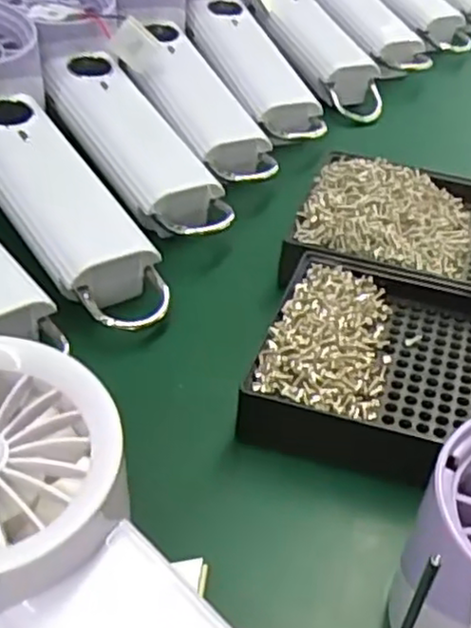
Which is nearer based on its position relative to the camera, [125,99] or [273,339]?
[273,339]

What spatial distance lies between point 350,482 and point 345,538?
0.77 inches

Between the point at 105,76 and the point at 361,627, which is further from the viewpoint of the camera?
the point at 105,76

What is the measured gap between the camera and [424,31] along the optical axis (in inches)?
21.24

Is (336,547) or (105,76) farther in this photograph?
(105,76)

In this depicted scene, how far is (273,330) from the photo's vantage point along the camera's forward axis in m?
0.246

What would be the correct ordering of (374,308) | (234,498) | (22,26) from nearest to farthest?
(234,498) → (374,308) → (22,26)

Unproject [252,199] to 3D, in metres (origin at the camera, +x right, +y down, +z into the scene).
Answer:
(0.009, -0.053, 0.355)

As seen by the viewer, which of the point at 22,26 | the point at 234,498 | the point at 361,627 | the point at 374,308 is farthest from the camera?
the point at 22,26

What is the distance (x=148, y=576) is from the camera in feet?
0.515

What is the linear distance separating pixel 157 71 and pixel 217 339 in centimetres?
17.4

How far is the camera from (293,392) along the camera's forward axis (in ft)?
0.749

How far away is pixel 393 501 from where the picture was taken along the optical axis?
226 millimetres

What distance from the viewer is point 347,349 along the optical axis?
25.0cm

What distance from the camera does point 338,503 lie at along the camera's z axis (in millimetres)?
229

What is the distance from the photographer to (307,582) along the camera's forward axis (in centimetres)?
21.7

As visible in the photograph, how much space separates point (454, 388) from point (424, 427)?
2.3 cm

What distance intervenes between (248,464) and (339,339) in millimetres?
55

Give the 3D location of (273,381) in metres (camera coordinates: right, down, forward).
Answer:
(0.012, 0.022, 0.231)

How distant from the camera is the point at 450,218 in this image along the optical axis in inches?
13.07

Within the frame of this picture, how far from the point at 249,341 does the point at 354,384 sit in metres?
0.062

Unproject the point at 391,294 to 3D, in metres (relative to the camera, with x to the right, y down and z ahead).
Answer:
(0.063, -0.007, 0.286)

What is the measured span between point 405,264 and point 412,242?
1.9cm
